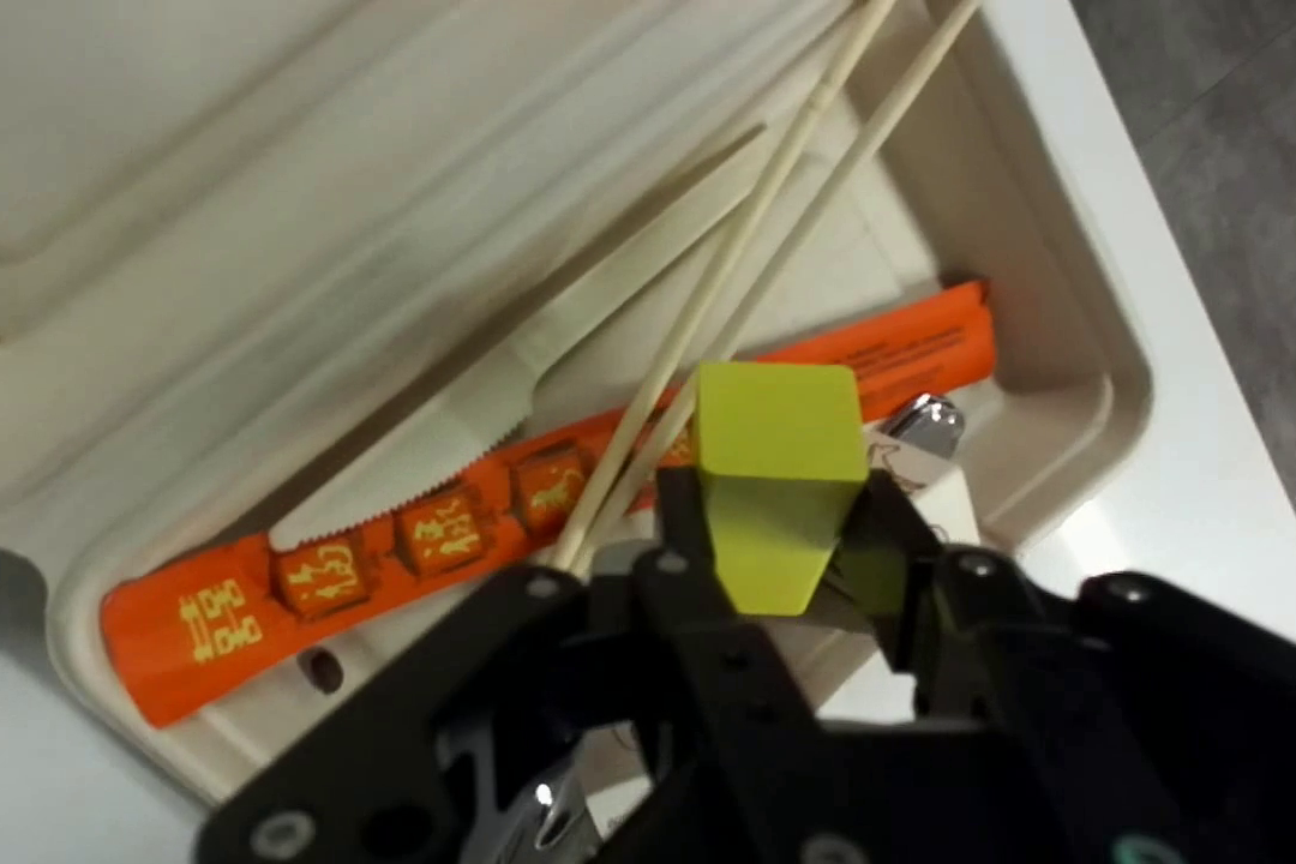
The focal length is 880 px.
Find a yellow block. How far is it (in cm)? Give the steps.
Pixel: (777, 418)
Opposite edges: (703, 489), (859, 489)
Size in pixels = 859 - 703 = 156 px
True size ≈ 2.8 cm
Depth = focal length · true size / size in pixels = 880 · 2.8 / 156 = 15.8 cm
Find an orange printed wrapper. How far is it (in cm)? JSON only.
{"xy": [244, 604], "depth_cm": 18.4}
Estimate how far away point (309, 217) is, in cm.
17.5
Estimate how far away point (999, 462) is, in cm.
23.2
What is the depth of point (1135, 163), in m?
0.24
